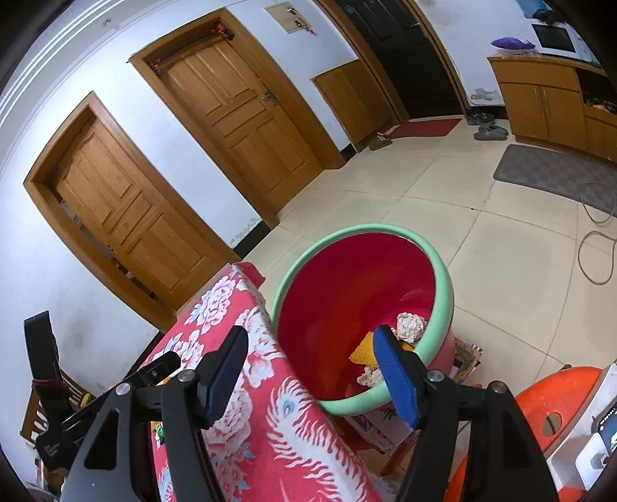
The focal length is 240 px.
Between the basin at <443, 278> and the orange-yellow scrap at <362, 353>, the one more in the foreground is the basin.
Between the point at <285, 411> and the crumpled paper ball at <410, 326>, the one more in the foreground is the point at <285, 411>.
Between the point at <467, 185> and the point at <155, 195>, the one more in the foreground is the point at <467, 185>.
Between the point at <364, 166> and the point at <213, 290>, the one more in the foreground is the point at <213, 290>.
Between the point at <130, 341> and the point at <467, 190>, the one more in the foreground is the point at <467, 190>.
